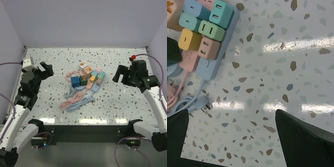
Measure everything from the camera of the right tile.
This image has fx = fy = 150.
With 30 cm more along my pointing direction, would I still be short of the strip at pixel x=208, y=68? no
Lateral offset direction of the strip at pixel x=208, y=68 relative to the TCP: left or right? Left.
